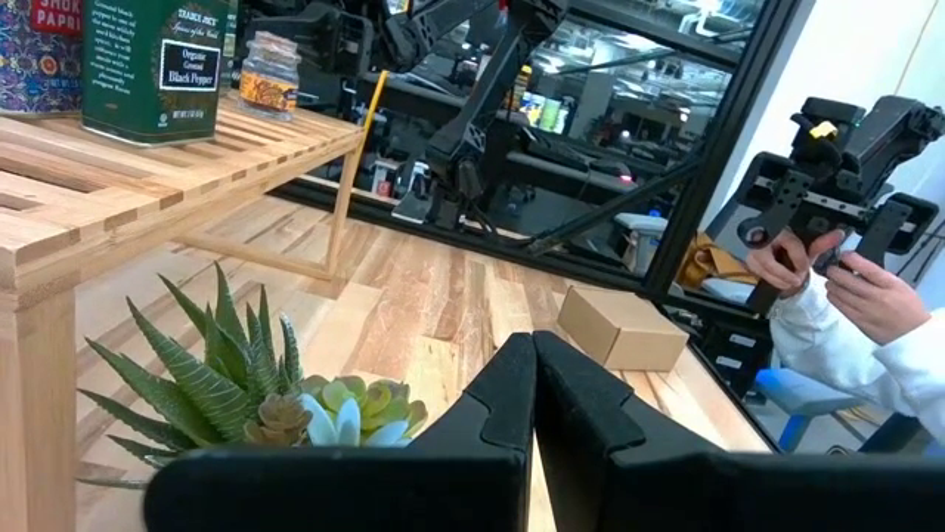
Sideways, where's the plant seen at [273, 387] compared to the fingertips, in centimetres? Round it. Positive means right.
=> -9
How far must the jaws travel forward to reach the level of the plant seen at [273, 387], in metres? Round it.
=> 0.07
